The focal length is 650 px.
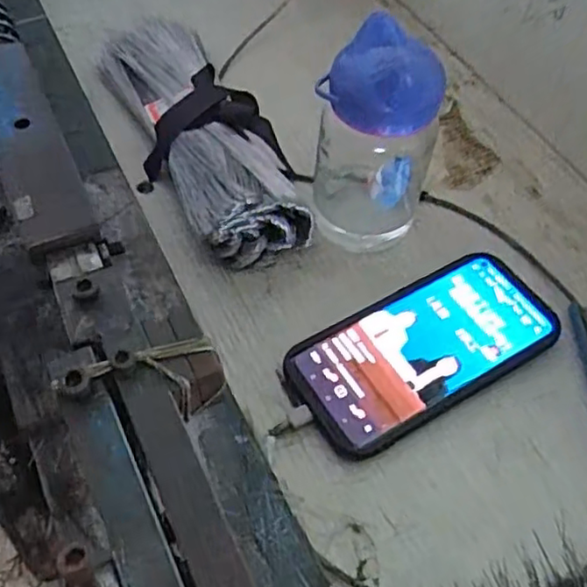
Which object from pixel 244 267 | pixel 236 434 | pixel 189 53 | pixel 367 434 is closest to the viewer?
pixel 236 434

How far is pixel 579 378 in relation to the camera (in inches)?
15.40

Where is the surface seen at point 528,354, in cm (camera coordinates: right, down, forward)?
(14.2, 3.7, 39.3)

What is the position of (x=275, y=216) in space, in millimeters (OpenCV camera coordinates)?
(-11, -49, 413)

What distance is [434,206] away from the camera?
46.8 centimetres

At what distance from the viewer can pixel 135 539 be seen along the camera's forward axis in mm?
185

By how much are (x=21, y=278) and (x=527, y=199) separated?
0.35 metres

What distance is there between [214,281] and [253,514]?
0.575ft

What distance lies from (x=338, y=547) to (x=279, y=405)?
85mm

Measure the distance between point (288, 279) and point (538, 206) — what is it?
0.629ft

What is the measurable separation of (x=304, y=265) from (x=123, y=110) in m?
0.23

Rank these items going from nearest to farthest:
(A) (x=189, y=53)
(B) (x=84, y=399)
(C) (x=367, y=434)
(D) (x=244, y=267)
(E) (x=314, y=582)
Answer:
1. (B) (x=84, y=399)
2. (E) (x=314, y=582)
3. (C) (x=367, y=434)
4. (D) (x=244, y=267)
5. (A) (x=189, y=53)

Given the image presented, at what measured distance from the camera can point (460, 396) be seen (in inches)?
14.92

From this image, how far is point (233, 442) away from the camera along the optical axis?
0.32 meters

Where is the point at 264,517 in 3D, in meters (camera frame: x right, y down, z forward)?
(-0.014, 0.104, 0.301)

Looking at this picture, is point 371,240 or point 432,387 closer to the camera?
point 432,387

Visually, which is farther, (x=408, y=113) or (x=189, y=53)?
(x=189, y=53)

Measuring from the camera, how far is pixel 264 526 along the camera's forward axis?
298 millimetres

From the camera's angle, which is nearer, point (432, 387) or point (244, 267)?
point (432, 387)

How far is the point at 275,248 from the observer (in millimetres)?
436

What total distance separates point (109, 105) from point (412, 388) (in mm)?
348

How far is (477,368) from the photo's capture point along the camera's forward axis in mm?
385

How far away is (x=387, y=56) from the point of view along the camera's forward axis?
0.35m
